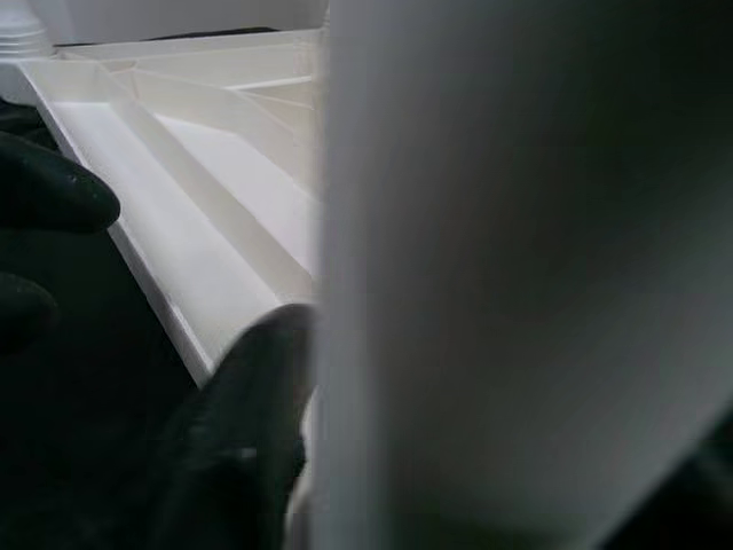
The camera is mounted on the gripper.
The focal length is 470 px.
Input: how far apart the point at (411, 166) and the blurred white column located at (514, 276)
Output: My estimate is 30 millimeters.
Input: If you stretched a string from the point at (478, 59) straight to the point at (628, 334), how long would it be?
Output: Somewhere around 53 millimeters.
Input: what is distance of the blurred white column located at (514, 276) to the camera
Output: Maybe 77 millimeters.
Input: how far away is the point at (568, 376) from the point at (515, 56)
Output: ~55 millimeters
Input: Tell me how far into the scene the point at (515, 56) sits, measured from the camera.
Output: About 77 millimeters from the camera.
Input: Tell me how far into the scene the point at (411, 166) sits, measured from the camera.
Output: 90 millimeters, roughly.
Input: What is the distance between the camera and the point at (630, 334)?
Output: 79 millimeters from the camera.
